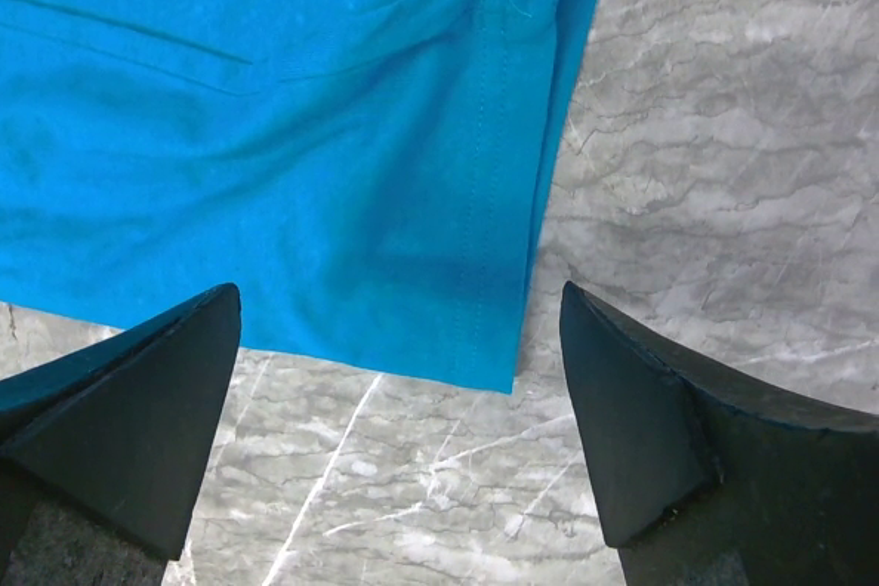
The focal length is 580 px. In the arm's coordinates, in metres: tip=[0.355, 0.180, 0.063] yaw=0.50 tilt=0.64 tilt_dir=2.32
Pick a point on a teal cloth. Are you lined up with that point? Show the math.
Teal cloth: pixel (289, 86)
Where the gripper would land if it went straight down: (426, 251)
Gap right in the picture ≈ -0.046 m
Gap up in the picture ≈ 0.052 m
Picture right, in the arm's axes = (cos(yaw), sin(yaw)) = (cos(0.50), sin(0.50)) = (0.878, 0.479)
Picture up, in the arm's axes = (-sin(yaw), cos(yaw)) = (-0.479, 0.878)
Move = gap right × picture right + gap up × picture up = -0.046 × (0.878, 0.479) + 0.052 × (-0.479, 0.878) = (-0.065, 0.024) m
Goal = tip + move = (0.355, 0.180) + (-0.065, 0.024) = (0.290, 0.204) m
Distance to move = √((-0.065)² + 0.024²) = 0.069 m
Lined up (within 0.02 m)? 0.069 ≥ 0.02, so no
